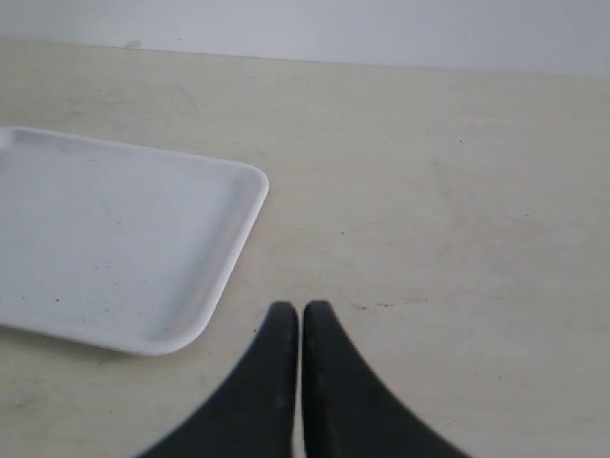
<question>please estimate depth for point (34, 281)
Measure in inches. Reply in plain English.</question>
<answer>Relative to the camera, point (34, 281) sits at a depth of 13.8in.</answer>
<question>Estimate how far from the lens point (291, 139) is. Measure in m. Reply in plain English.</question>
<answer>Point (291, 139) has a depth from the camera of 0.506m.</answer>
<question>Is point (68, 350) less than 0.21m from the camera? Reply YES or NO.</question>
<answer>NO.</answer>
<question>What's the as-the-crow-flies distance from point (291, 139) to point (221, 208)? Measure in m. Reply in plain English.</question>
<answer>A straight line from point (291, 139) to point (221, 208) would be 0.125m long.</answer>
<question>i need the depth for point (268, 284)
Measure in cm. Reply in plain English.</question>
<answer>From where the picture was taken, point (268, 284) is about 35.9cm away.</answer>
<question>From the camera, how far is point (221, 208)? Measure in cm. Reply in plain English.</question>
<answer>Point (221, 208) appears at a camera distance of 41.6cm.</answer>
